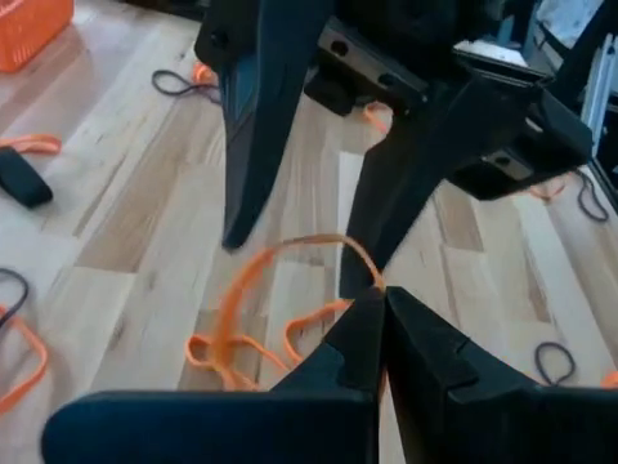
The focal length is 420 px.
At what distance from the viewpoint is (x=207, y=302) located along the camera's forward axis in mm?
276

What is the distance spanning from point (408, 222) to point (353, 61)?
6.2 centimetres

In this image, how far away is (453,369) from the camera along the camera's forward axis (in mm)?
62

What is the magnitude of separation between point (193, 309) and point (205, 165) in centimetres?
13.9

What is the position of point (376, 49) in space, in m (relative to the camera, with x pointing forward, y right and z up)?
(0.141, 0.023, 0.062)

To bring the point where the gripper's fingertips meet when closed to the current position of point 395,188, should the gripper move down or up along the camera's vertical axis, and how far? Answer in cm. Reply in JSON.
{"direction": "up", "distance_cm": 3.3}

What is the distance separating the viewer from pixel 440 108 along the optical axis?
0.421ft

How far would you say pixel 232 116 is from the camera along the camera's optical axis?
13.3 centimetres

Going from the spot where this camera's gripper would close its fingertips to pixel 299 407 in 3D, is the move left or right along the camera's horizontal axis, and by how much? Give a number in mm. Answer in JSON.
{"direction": "left", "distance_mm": 21}

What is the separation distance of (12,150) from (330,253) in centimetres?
23.3

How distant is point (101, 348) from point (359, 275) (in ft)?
0.621

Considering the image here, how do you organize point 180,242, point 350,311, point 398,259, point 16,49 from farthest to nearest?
point 16,49 > point 398,259 > point 180,242 > point 350,311

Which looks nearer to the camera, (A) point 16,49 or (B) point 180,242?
(B) point 180,242

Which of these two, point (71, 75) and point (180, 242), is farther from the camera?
point (71, 75)

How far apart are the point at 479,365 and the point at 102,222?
29.5 cm

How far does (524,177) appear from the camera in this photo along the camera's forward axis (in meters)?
0.169

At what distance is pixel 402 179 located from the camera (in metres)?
0.126

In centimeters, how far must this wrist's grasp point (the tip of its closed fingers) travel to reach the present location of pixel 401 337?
2.7

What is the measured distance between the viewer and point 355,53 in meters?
0.141

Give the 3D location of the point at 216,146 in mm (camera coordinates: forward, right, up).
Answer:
(380, -81, 76)

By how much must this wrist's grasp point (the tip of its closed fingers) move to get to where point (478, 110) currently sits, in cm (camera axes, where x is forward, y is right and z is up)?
(1.9, 3.3, 5.8)

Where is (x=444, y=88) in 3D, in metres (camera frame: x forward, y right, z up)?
(0.138, 0.046, 0.049)

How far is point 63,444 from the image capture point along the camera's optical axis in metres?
0.038

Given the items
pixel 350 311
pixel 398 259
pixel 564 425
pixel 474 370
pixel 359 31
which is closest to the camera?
pixel 564 425

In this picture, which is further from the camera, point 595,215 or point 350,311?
point 595,215

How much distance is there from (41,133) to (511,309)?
1.308 feet

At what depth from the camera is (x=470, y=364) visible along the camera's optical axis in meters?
0.063
